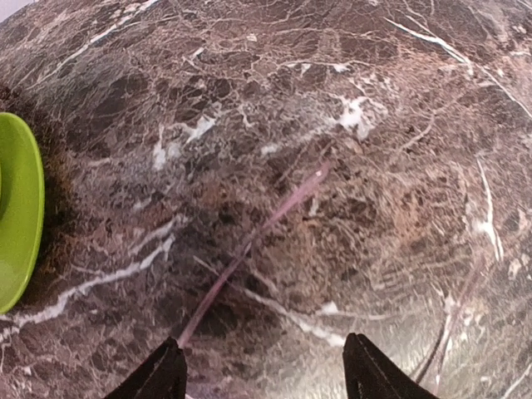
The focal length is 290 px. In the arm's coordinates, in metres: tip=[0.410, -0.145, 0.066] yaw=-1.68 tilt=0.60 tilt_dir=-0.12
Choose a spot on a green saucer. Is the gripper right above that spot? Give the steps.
Green saucer: at (21, 164)
Where the gripper would land: (264, 319)
Error right in the image: about -0.166 m
Error up in the image: about 0.089 m
Image right, in the arm's axes = (cos(yaw), sin(yaw)) = (cos(-1.68), sin(-1.68)) = (-0.109, -0.994)
Image up, in the arm's axes = (-sin(yaw), cos(yaw)) = (0.994, -0.109)
Move = error right * image right + error up * image up = -0.166 * (-0.109, -0.994) + 0.089 * (0.994, -0.109) = (0.107, 0.155) m
Target = tip + move = (0.410, -0.145) + (0.107, 0.155) = (0.517, 0.010) m
Distance to move = sqrt(0.107^2 + 0.155^2) = 0.188 m
Lined up (within 0.02 m)? 0.188 >= 0.02, so no
